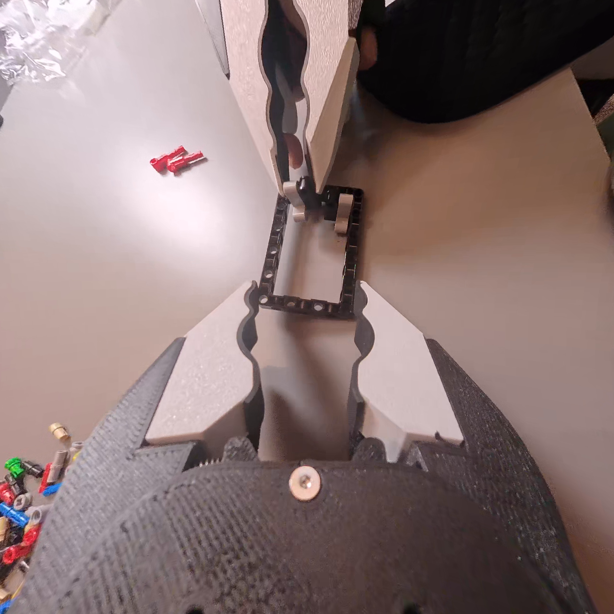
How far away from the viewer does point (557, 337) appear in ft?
0.427

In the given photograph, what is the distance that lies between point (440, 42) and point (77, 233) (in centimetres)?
31.8

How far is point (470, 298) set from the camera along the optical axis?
145mm

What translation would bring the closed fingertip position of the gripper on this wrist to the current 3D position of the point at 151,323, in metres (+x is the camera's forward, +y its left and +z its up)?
(0.027, 0.109, -0.026)

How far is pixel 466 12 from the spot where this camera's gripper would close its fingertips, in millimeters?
230

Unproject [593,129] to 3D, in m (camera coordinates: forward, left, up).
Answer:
(0.160, -0.178, 0.110)

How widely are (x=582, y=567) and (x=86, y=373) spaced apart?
0.278 metres

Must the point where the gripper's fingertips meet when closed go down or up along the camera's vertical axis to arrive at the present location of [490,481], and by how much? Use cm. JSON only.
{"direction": "down", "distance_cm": 5.1}

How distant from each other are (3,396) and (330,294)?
24.2cm

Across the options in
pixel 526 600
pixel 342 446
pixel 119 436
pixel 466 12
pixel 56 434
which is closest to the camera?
pixel 526 600

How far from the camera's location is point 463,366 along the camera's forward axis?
0.441 ft

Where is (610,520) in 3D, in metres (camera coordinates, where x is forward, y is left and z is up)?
(0.106, -0.125, -0.088)

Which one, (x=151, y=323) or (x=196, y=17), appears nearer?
(x=151, y=323)

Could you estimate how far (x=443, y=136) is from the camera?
0.593 feet

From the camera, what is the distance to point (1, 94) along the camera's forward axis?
32.6 centimetres

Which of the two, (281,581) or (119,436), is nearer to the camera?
(281,581)

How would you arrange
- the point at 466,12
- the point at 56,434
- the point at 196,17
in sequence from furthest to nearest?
the point at 196,17
the point at 466,12
the point at 56,434

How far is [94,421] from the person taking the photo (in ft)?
0.538

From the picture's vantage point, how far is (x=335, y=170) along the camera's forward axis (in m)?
0.190

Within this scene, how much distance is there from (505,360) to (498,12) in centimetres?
23.9

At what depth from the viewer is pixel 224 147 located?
0.220 metres

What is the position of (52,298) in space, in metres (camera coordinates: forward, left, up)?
(0.204, 0.201, 0.007)

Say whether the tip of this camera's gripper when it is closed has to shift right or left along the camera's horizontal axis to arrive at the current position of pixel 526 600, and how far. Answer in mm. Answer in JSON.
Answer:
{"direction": "right", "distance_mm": 32}

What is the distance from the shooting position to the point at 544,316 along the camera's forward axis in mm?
134

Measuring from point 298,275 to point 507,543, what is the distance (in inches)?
5.73

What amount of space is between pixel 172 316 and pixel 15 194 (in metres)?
0.241

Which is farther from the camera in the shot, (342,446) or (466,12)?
(466,12)
